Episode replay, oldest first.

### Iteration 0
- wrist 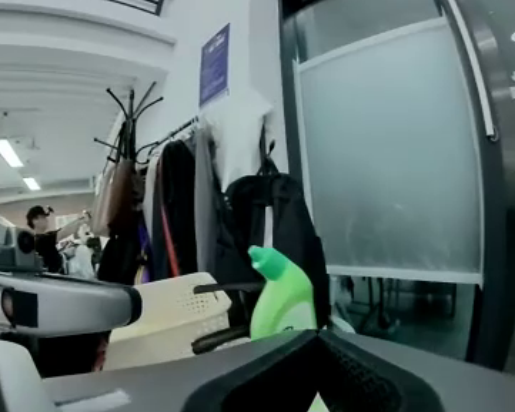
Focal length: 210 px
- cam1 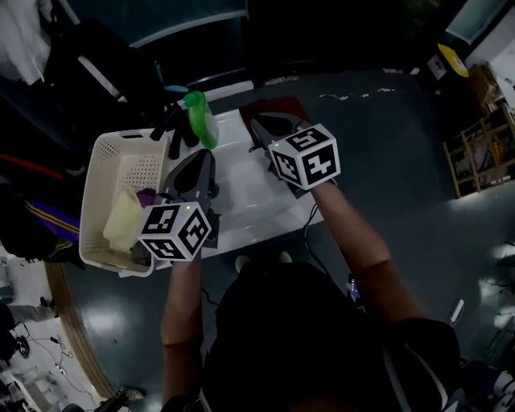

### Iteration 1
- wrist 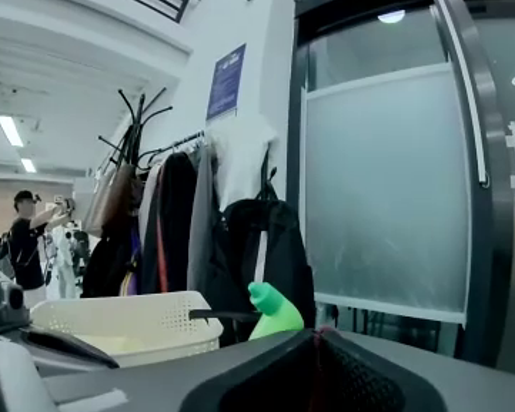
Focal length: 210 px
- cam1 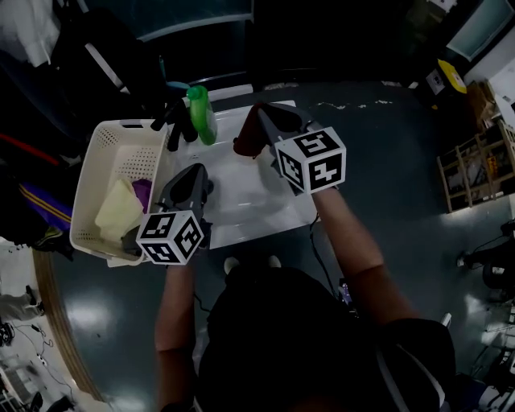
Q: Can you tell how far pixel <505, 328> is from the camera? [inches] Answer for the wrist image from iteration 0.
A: 16.6
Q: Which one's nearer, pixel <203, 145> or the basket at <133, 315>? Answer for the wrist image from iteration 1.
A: basket at <133, 315>
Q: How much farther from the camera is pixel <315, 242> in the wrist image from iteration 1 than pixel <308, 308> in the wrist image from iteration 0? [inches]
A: 36.4
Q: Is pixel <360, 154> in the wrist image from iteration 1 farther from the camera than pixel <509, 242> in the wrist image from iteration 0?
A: Yes.
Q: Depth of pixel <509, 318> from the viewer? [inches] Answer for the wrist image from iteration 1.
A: 16.3
